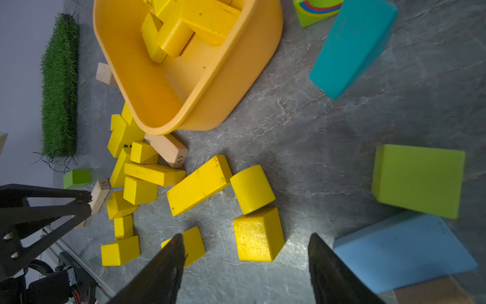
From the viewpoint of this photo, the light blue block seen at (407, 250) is 97 millimetres away.
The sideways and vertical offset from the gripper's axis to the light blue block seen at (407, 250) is 93 millimetres to the right and 4 millimetres down.
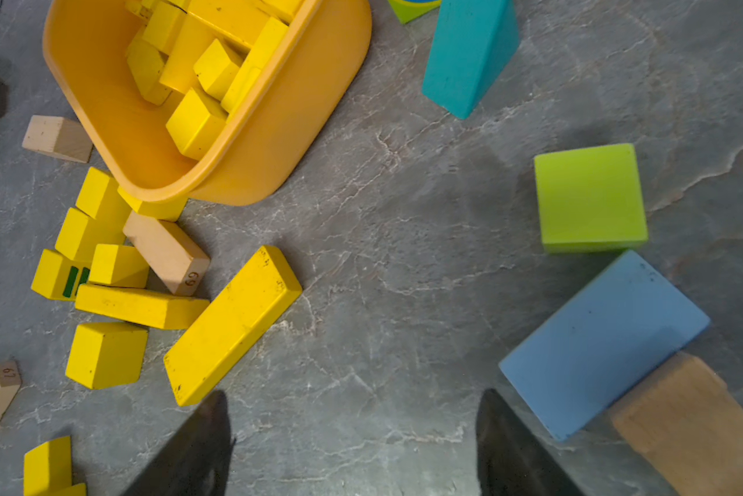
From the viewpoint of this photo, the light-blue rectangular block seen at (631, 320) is 128 millimetres away.
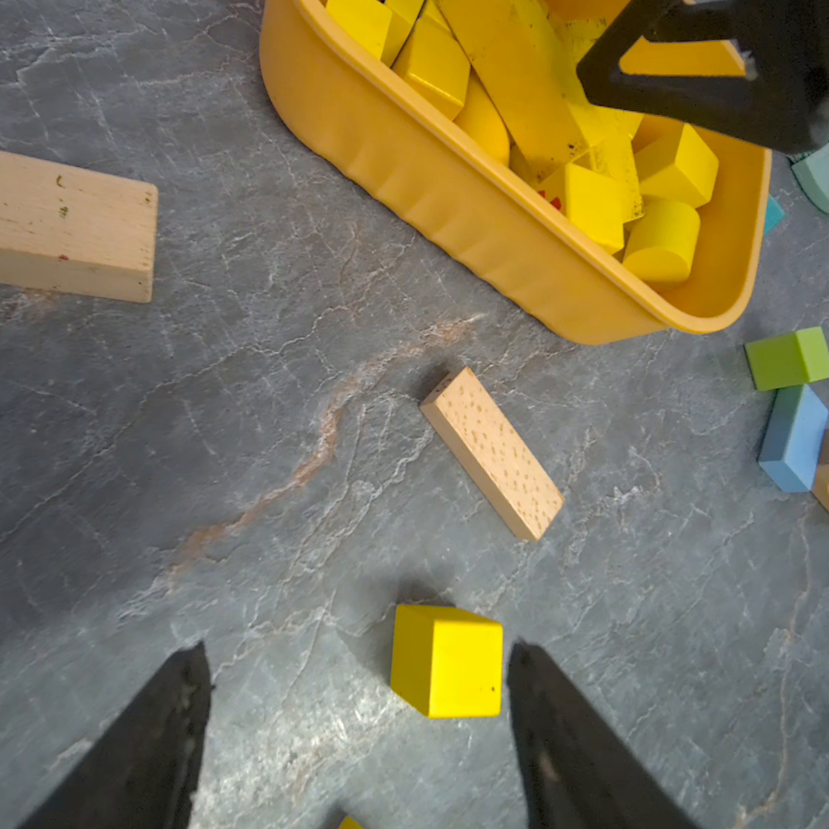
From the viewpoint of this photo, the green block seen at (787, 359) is 302 millimetres away.
